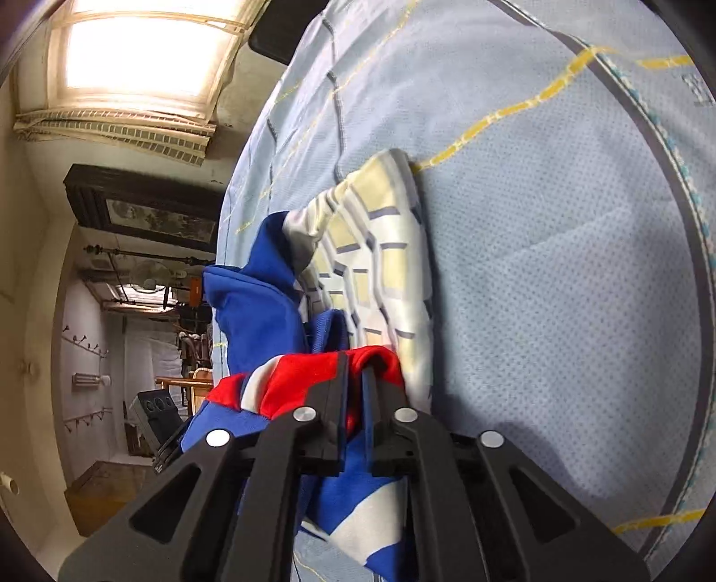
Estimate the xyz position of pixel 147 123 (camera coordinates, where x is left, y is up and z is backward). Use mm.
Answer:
(1031, 844, -872)

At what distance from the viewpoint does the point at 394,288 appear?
10.3 centimetres

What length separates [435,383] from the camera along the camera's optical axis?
98mm

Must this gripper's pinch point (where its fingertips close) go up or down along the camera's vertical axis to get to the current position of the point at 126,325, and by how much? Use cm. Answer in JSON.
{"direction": "down", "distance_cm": 47.2}

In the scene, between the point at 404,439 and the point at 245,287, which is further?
the point at 245,287

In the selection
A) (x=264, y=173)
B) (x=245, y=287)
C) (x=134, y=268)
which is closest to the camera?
(x=245, y=287)

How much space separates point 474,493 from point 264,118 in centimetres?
57.6

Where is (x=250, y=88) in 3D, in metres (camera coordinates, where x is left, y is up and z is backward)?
(0.509, 1.002, -1.001)

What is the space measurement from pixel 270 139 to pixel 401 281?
1.221 ft

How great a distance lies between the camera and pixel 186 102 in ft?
3.358

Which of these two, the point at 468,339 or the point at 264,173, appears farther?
the point at 264,173

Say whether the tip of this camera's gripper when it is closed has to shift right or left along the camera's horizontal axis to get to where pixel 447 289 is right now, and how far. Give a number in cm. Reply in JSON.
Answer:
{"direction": "right", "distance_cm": 3.3}

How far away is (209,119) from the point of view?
3.595 ft

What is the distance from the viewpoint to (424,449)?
6.3cm

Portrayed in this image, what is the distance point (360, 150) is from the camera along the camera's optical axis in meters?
0.155

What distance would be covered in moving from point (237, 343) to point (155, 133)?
1401 mm

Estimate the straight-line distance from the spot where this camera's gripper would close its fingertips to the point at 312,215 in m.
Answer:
0.099

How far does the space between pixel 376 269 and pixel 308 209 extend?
0.276 feet

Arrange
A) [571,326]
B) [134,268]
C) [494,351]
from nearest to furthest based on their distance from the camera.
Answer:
[571,326] < [494,351] < [134,268]

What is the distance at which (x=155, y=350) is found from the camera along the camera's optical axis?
349.3 centimetres

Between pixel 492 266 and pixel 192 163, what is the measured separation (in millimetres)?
1614

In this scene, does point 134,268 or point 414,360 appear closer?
point 414,360

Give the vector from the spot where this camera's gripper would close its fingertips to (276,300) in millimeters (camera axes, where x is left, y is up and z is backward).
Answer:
(52, 32, -44)

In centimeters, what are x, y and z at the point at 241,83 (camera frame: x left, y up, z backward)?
(54.8, 101.7, -95.5)

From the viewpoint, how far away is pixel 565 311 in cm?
6.1

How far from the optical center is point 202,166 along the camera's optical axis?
4.650ft

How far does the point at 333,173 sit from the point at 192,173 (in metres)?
1.787
